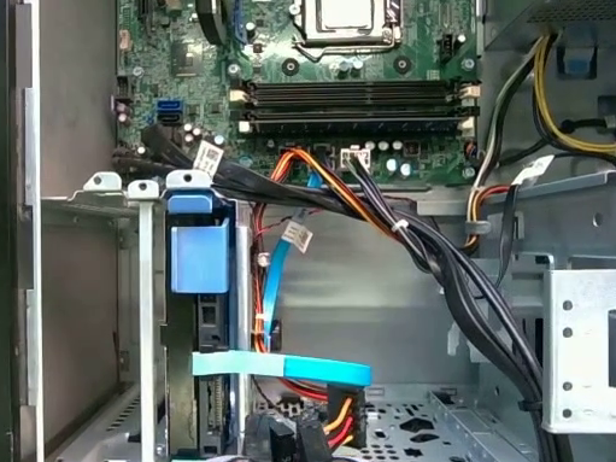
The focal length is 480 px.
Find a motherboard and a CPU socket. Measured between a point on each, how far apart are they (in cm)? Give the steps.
Motherboard: at (339, 54), depth ~ 32.3 cm
CPU socket: at (341, 11), depth ~ 31.9 cm
Offset in the image plane ~ 2.8 cm
Depth offset = 32.3 - 31.9 = 0.4 cm
Straight-line distance = sqrt(offset in the image plane**2 + depth offset**2) = sqrt(2.8**2 + 0.4**2) = 2.8 cm
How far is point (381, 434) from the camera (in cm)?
27.8
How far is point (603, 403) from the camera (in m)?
0.175
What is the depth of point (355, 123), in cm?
29.6
